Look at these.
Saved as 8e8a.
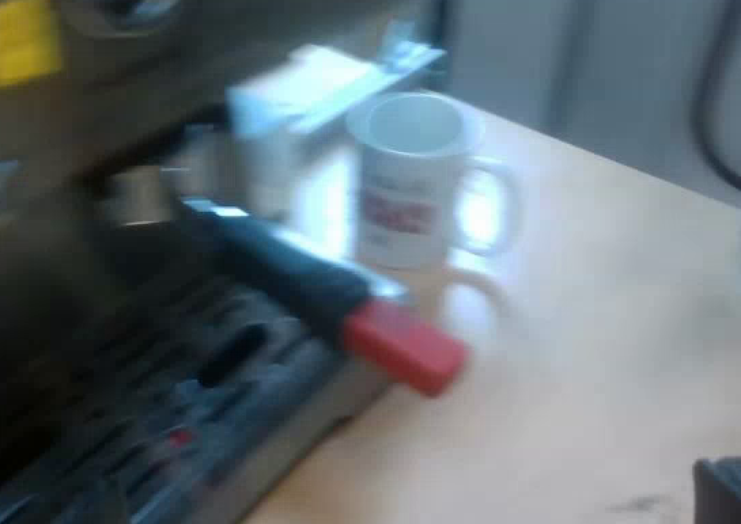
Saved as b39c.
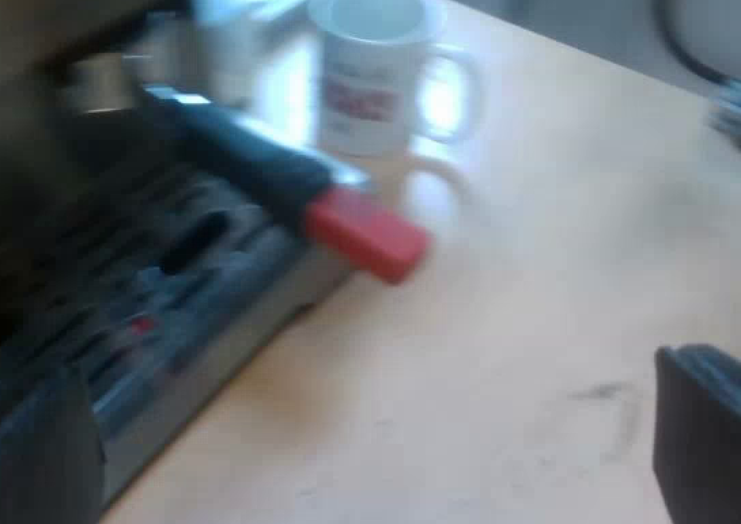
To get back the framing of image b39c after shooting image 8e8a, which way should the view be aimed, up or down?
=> Down
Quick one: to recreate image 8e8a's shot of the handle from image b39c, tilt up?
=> Yes
